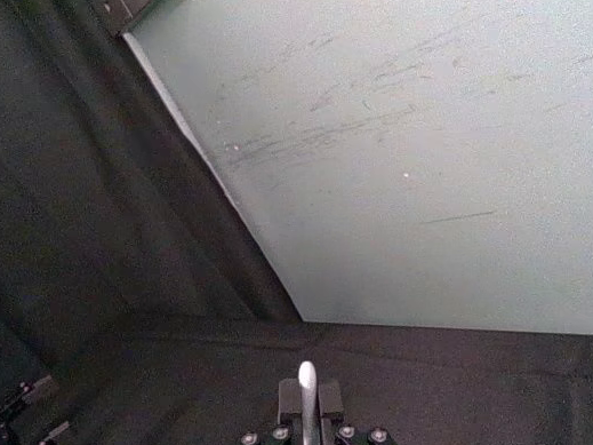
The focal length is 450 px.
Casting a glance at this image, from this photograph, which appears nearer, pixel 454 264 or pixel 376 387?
pixel 376 387

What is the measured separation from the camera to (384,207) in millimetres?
782

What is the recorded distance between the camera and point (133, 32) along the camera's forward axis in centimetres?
86.3

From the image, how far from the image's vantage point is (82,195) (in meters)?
0.878

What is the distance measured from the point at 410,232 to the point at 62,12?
0.757 meters

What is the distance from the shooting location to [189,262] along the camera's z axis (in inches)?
38.83

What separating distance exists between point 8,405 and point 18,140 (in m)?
0.534

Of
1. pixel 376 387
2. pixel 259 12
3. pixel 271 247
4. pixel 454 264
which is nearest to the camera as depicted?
pixel 376 387

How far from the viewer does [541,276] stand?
70.3 cm

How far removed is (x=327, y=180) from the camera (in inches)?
32.21

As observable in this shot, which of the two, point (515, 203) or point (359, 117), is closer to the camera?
point (515, 203)

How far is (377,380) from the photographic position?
1.380 feet

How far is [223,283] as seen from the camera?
3.326ft

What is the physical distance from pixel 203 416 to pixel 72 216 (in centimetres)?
55.9

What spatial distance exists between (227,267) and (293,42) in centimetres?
50.7

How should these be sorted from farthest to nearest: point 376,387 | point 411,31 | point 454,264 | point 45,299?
1. point 45,299
2. point 454,264
3. point 411,31
4. point 376,387

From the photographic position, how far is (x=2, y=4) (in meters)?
0.775

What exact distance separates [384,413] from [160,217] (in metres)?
0.696

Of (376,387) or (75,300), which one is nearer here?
(376,387)

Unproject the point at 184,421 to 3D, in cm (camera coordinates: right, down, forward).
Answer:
(-12.7, 22.6, 50.4)

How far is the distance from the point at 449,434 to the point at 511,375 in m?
0.068

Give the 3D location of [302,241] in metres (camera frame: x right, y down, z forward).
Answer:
(0.012, 0.041, 0.951)

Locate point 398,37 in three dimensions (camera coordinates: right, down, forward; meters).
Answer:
(0.136, -0.249, 0.608)
